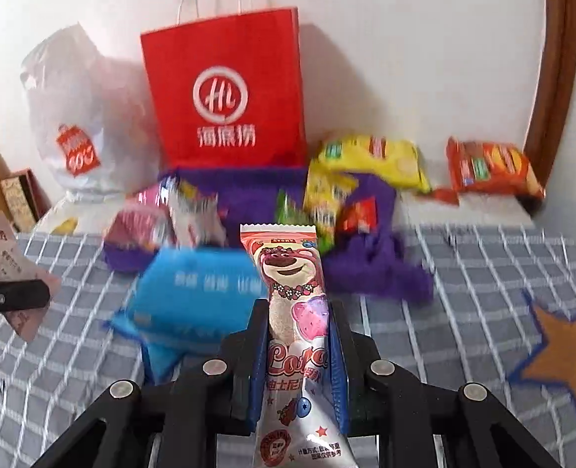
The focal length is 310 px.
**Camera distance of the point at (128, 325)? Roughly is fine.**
Roughly 0.28 m

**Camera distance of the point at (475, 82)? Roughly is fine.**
Roughly 0.42 m

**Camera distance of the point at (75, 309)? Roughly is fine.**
Roughly 0.30 m

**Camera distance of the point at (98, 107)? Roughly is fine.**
Roughly 0.38 m

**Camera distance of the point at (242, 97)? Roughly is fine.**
Roughly 0.40 m

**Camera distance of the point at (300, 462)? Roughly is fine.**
Roughly 0.07 m

